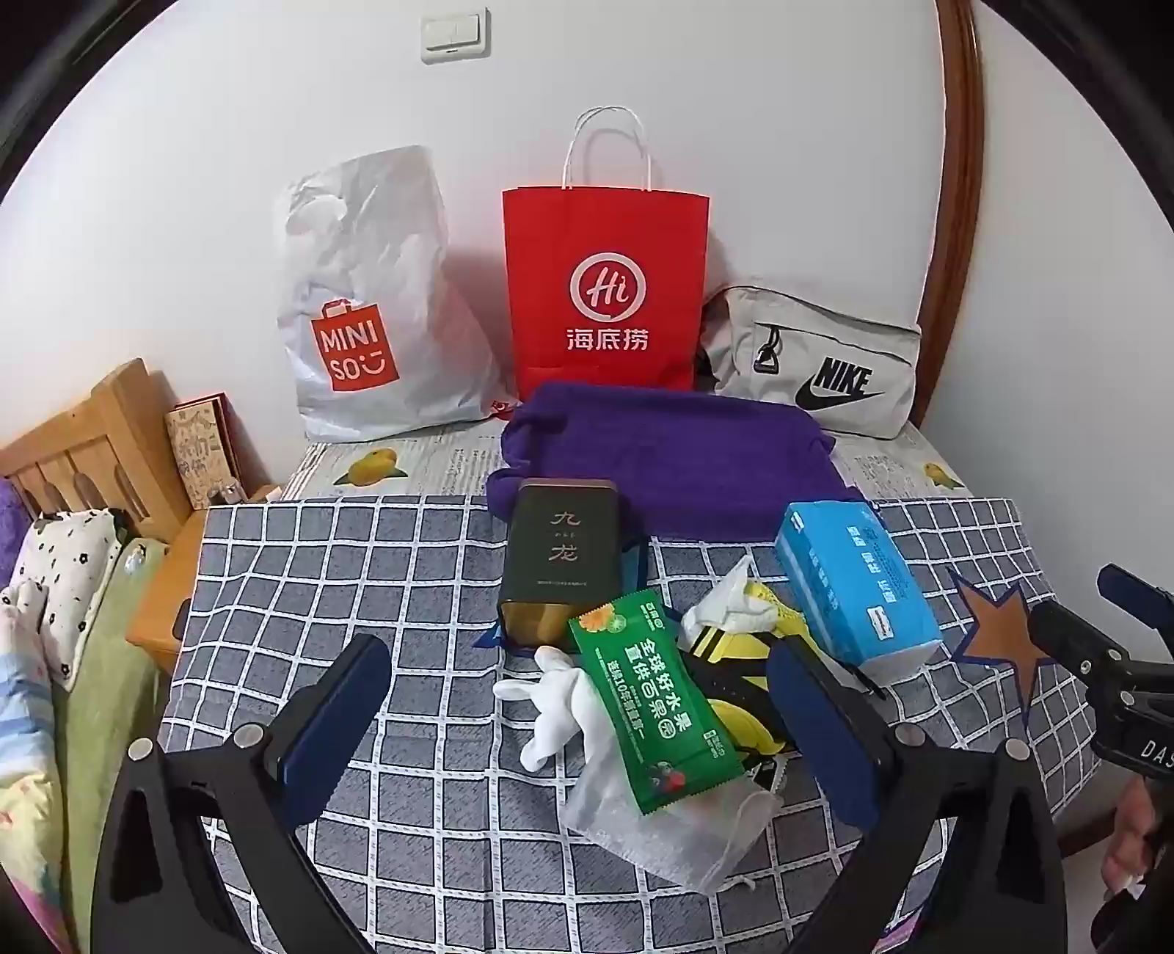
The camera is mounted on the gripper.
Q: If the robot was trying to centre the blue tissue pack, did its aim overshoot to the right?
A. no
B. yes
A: A. no
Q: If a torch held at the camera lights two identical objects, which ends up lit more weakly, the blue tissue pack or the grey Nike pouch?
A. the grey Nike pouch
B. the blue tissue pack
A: A. the grey Nike pouch
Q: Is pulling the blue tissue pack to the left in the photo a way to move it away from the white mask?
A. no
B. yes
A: A. no
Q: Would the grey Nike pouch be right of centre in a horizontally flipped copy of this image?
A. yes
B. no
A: B. no
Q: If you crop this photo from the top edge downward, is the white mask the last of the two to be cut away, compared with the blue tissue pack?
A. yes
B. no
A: A. yes
